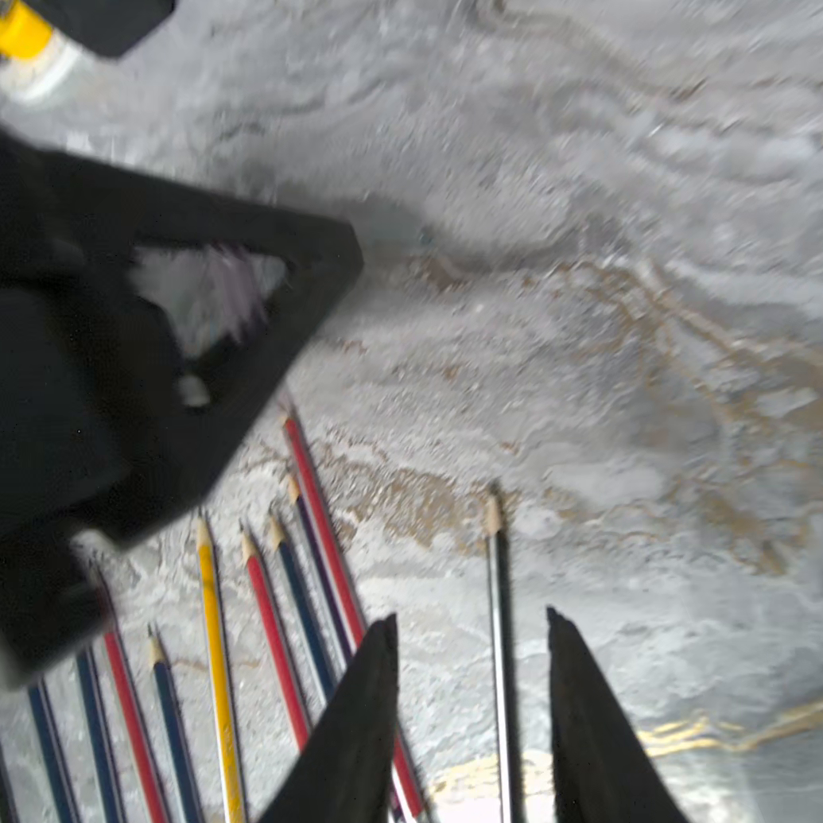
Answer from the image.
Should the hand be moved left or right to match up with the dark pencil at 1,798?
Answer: Left.
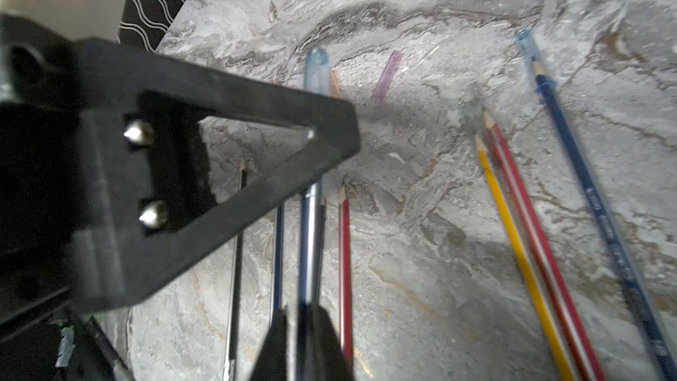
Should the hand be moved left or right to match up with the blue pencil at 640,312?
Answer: Right.
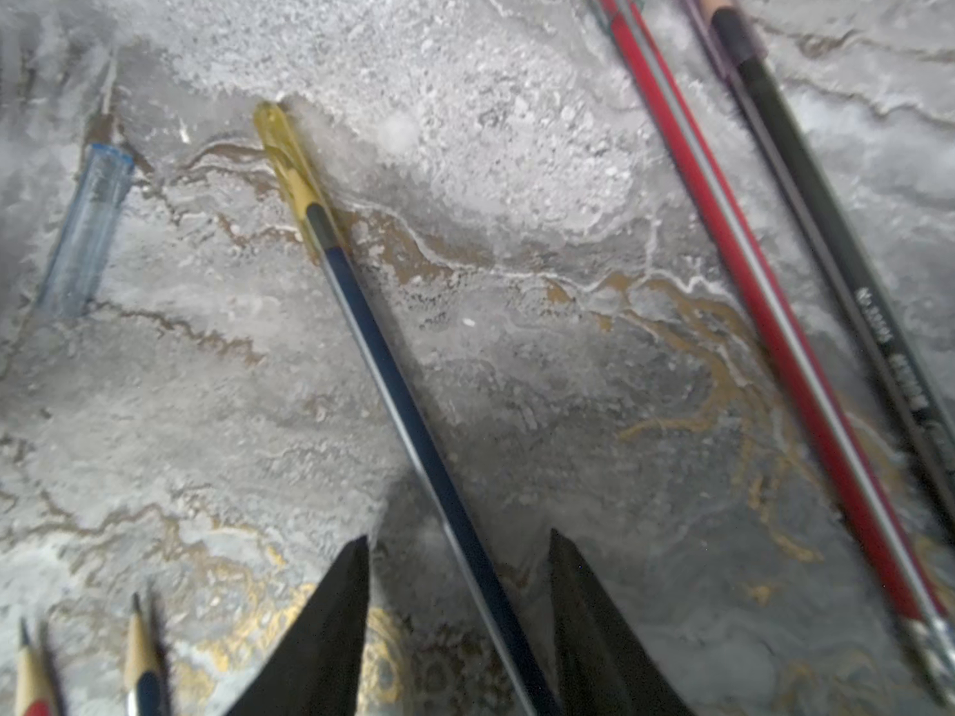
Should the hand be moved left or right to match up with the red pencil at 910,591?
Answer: Right.
